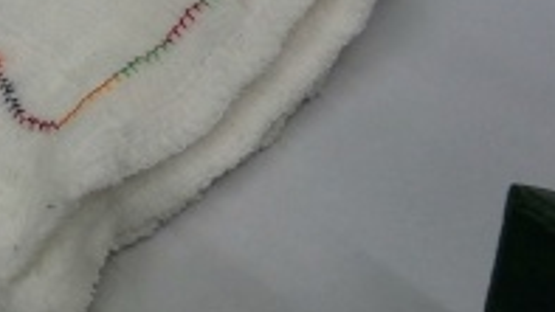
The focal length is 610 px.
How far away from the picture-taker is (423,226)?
0.138 metres

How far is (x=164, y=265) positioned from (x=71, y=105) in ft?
0.140

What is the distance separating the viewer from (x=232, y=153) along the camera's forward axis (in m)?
0.140

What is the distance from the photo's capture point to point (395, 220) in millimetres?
139

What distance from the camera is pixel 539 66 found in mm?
160

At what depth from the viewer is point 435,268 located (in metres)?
0.133

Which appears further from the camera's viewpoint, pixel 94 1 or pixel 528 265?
pixel 94 1

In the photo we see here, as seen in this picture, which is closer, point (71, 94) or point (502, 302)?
point (502, 302)

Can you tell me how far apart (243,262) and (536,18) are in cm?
9.7

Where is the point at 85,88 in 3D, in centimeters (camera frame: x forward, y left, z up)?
(13.9, 4.5, 1.6)

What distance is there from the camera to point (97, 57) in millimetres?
144

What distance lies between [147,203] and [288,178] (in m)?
0.033

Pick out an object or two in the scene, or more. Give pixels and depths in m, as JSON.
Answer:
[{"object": "towel", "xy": [91, 12], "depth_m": 0.152}]

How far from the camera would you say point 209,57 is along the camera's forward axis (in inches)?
5.68

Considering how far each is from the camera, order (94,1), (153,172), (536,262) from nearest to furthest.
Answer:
(536,262) < (153,172) < (94,1)

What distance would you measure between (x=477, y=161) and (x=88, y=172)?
8.5 centimetres

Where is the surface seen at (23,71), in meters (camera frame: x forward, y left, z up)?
(0.145, 0.063, 0.021)

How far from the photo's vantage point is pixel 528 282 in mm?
89
